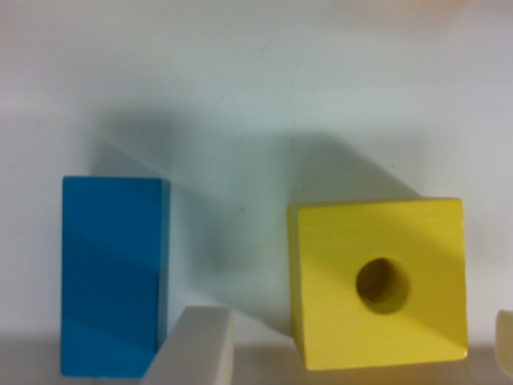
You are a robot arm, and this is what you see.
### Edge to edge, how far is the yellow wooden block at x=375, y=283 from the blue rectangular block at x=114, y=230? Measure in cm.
Approx. 3.9cm.

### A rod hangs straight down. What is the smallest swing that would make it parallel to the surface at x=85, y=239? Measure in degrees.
Approx. 89 deg.

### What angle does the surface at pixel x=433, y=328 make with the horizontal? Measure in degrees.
Approx. 0 deg.

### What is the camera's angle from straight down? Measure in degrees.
Approx. 2 deg.

